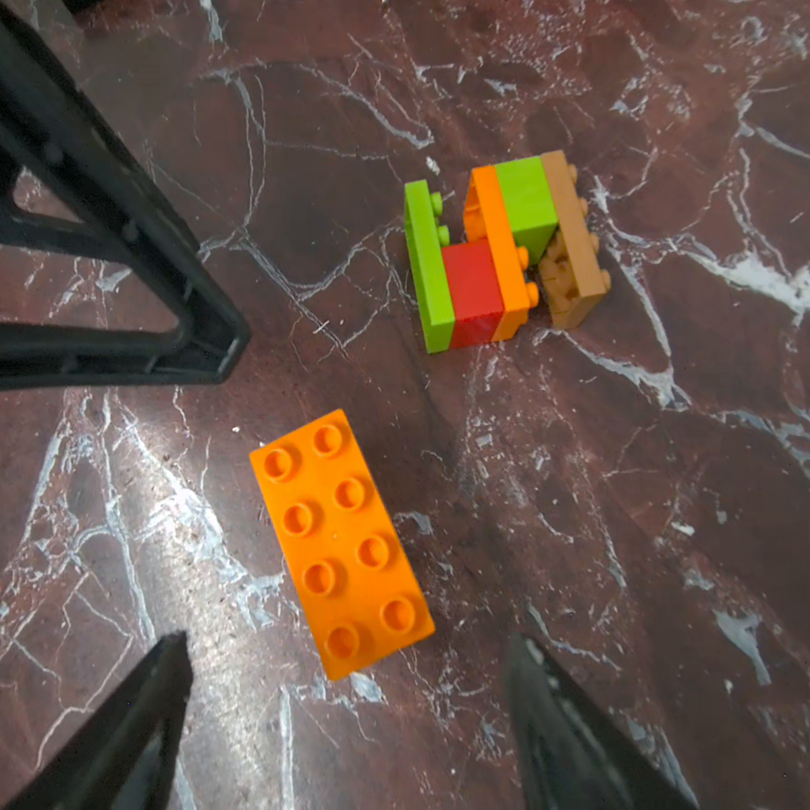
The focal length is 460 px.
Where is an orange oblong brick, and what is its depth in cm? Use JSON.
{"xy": [342, 549], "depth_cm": 12.8}
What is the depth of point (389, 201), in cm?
23.4
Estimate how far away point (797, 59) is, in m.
0.225
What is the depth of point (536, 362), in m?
0.204
